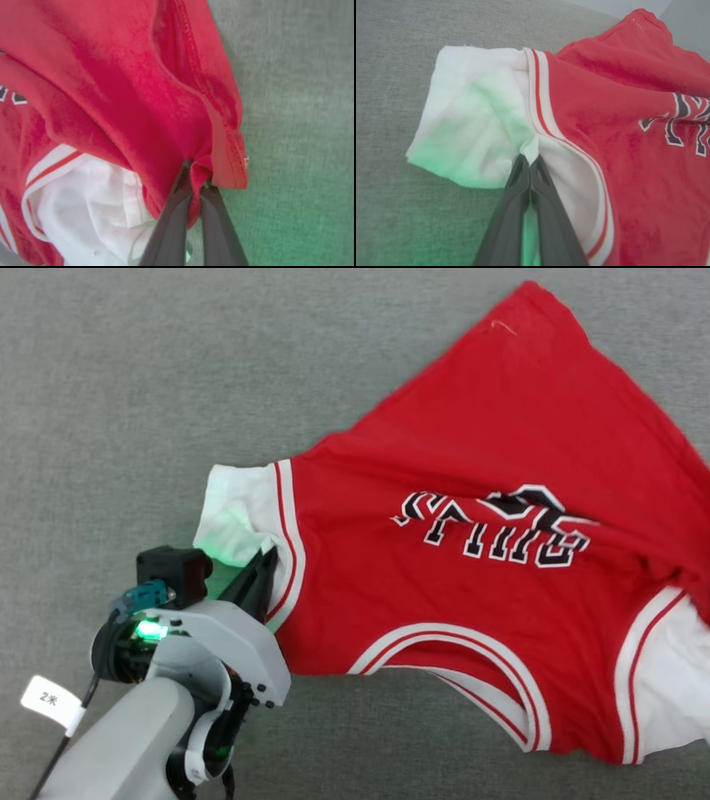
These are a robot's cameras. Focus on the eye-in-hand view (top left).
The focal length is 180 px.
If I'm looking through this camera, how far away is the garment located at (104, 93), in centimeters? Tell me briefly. From the viewpoint of this photo, the garment located at (104, 93) is 10.3 cm away.
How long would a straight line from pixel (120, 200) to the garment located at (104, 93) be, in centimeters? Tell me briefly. The real-world distance between pixel (120, 200) and the garment located at (104, 93) is approximately 5.9 cm.
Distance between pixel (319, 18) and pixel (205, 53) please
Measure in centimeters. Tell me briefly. A string stretched from pixel (319, 18) to pixel (205, 53) would measure 5.3 cm.
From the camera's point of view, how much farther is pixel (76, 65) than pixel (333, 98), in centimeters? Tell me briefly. The distance from the camera to pixel (76, 65) exceeds that to pixel (333, 98) by 3.1 cm.
